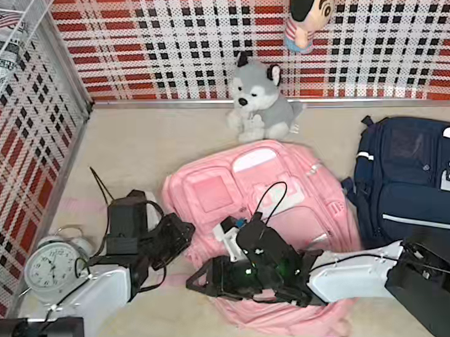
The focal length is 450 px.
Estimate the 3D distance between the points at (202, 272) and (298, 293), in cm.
21.0
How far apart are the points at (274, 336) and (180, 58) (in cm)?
72.2
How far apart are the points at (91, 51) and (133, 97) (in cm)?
18.1
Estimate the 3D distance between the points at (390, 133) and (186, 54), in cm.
55.9
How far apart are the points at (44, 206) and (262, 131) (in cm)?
55.4
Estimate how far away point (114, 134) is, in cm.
117.8
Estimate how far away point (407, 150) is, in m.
1.071
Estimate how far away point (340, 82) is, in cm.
126.9
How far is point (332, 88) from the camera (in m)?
1.285
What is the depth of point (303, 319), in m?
0.812
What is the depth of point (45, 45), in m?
1.077
